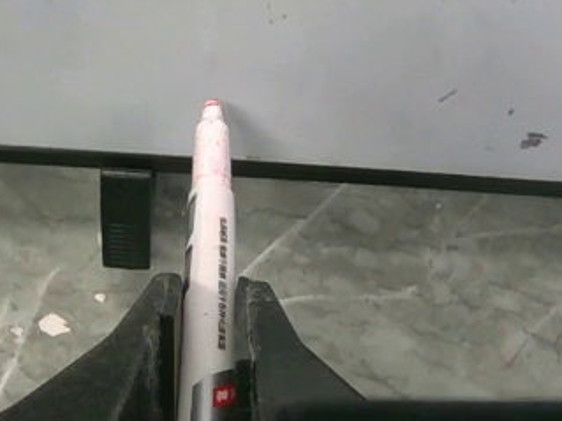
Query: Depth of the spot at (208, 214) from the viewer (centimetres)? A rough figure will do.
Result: Roughly 15 cm
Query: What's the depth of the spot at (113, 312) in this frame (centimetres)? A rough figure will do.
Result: Roughly 22 cm
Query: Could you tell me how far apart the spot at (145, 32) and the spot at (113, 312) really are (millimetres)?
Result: Roughly 86 mm
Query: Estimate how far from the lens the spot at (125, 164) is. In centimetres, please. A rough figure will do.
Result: Roughly 20 cm
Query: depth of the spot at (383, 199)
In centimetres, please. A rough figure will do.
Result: Roughly 24 cm
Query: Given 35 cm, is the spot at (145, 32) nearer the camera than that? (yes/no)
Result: Yes
